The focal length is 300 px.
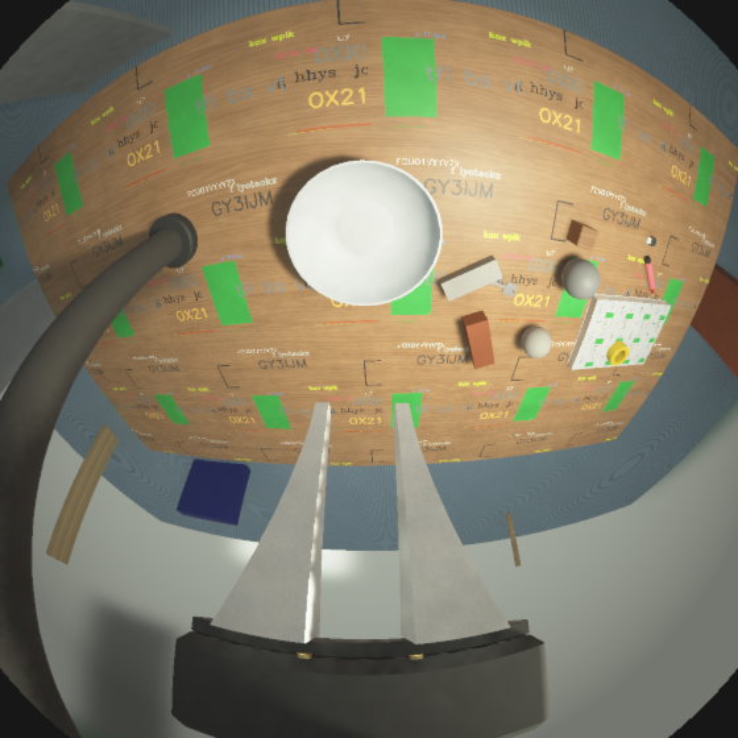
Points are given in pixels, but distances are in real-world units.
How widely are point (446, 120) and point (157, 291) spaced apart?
0.537m

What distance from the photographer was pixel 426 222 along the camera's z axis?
34.0 centimetres

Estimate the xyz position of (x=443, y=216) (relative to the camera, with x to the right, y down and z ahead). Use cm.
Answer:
(10.2, -20.9, 36.0)

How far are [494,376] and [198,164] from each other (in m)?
0.635

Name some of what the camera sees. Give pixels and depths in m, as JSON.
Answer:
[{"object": "block", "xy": [471, 278], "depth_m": 0.403}, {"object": "key", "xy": [508, 287], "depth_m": 0.425}, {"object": "bowl", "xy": [364, 232], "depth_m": 0.376}, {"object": "cube", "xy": [581, 235], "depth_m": 0.322}, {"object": "ball", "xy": [580, 278], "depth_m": 0.347}]

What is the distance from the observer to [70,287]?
400 mm

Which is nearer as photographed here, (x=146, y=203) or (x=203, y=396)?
(x=146, y=203)

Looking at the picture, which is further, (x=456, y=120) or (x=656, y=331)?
(x=656, y=331)

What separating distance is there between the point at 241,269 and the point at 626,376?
88.6 cm

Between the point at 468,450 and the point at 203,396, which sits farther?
the point at 468,450

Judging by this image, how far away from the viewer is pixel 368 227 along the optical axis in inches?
14.61

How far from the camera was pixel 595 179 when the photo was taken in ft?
0.942

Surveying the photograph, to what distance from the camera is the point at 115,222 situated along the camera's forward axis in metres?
0.331

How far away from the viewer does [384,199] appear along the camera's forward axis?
34.3cm

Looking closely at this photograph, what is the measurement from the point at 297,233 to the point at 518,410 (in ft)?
1.951

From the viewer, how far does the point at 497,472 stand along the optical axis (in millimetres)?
2157

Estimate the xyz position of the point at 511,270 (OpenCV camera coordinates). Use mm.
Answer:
(223, -153, 408)

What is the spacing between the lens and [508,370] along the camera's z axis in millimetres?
549
